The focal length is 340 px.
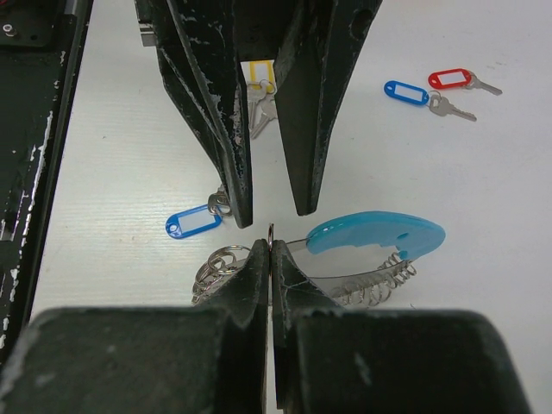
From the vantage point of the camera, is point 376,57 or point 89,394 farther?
point 376,57

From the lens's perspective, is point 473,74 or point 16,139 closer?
point 16,139

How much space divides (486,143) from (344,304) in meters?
0.23

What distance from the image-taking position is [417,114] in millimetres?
350

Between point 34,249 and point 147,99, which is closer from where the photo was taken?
point 34,249

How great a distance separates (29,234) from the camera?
269 millimetres

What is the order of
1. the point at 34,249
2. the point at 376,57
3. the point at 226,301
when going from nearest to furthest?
the point at 226,301
the point at 34,249
the point at 376,57

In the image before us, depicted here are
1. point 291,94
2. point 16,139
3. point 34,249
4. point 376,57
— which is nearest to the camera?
point 291,94

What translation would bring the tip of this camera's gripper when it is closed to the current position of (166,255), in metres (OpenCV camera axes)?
(-0.088, 0.022, 0.127)

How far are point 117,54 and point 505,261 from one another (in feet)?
1.39

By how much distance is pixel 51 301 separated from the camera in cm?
25.6

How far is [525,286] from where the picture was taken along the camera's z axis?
0.30m

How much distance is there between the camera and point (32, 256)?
26.4cm

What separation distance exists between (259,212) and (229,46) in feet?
0.67

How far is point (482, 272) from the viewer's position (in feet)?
0.99

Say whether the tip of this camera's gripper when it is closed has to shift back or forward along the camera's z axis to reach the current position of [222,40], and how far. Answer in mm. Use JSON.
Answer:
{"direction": "back", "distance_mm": 51}

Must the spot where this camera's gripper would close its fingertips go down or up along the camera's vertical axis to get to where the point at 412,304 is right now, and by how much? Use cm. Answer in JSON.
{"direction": "down", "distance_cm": 6.5}

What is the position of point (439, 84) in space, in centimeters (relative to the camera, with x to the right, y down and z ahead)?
(17.7, -13.3, 36.2)

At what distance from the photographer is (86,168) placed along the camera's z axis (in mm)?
293

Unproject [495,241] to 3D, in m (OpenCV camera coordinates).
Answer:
(0.206, 0.031, 0.312)

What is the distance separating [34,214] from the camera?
274 millimetres

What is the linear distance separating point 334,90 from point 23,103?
31.5 centimetres

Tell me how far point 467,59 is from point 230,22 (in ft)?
1.27

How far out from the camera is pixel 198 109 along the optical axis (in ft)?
0.49

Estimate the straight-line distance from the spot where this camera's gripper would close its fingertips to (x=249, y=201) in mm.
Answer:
25

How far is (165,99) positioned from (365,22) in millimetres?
259

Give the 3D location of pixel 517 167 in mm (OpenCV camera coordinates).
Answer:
(248, -41, 342)
